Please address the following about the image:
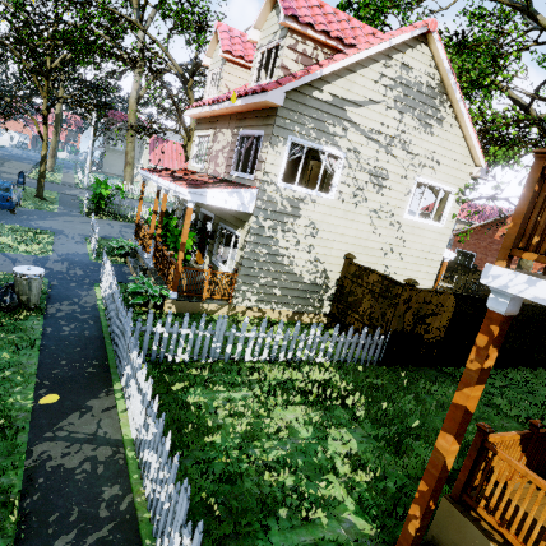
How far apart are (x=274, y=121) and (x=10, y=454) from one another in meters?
9.53

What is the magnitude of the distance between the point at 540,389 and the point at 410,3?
26906 mm

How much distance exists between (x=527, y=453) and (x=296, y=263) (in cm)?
824

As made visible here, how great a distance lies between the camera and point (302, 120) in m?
11.6

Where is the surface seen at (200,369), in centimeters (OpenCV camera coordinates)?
(-155, 206, 859)

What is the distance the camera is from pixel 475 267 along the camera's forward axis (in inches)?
936

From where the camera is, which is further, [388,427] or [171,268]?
[171,268]

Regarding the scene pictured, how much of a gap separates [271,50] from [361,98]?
3.39 meters

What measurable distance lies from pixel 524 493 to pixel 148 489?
203 inches

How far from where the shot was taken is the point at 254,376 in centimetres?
873

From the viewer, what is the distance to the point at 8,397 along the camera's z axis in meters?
6.30

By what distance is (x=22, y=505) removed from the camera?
4487 millimetres

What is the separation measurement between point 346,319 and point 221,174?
662 cm

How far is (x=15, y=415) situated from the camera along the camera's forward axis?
594 cm

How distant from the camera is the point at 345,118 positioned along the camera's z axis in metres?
12.1

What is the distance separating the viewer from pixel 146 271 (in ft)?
44.3

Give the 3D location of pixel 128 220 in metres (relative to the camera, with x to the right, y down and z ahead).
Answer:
(-9.10, -3.29, 25.48)

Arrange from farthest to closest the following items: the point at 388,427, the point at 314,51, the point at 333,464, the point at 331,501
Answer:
1. the point at 314,51
2. the point at 388,427
3. the point at 333,464
4. the point at 331,501

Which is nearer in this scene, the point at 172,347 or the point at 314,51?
the point at 172,347

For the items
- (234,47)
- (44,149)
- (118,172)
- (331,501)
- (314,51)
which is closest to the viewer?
(331,501)

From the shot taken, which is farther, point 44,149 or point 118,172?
point 118,172

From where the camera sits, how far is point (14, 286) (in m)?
9.44

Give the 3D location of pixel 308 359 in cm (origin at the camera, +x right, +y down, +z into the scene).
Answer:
(88, 221, 1037)
